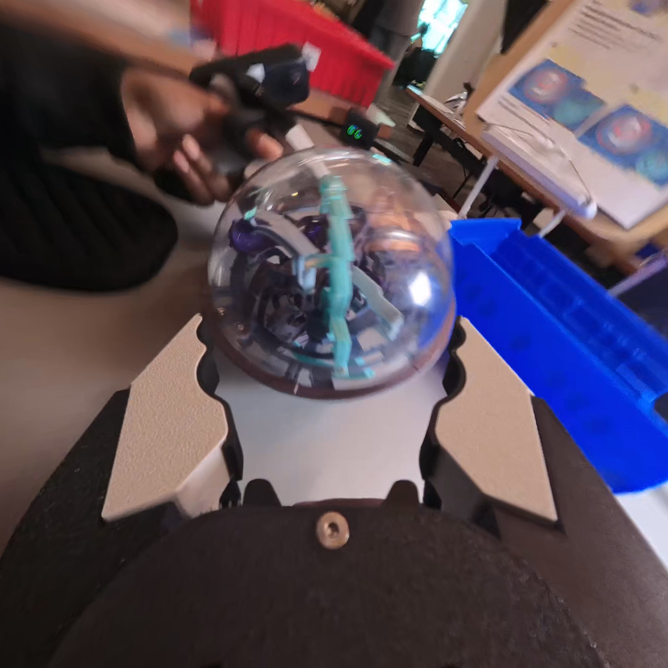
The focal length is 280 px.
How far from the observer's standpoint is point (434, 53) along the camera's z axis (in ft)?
15.126

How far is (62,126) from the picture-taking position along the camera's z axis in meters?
0.222

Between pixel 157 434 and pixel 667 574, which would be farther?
pixel 157 434

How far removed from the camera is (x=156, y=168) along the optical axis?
0.248 meters

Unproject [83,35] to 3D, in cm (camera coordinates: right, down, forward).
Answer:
(-35.8, -42.6, 40.0)

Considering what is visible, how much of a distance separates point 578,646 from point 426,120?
7.974 ft

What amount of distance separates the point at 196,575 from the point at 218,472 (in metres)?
0.024

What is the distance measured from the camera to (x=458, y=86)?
4285 millimetres

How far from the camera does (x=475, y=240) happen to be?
14.69 inches

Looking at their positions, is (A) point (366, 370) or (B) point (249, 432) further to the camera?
(B) point (249, 432)

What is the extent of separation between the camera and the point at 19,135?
226 mm

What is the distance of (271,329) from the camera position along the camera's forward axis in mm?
123

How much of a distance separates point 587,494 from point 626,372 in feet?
1.500

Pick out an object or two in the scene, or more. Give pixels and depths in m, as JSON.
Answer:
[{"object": "stand", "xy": [578, 90], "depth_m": 0.388}, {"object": "ball", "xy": [330, 274], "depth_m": 0.112}, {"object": "red bin", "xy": [341, 52], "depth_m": 0.616}, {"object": "dark sleeve", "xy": [72, 216], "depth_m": 0.213}]

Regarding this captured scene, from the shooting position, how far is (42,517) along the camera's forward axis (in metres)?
0.054

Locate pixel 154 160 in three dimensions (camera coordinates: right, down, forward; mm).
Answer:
(-154, -148, 240)

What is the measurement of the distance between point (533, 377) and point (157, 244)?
0.371 meters
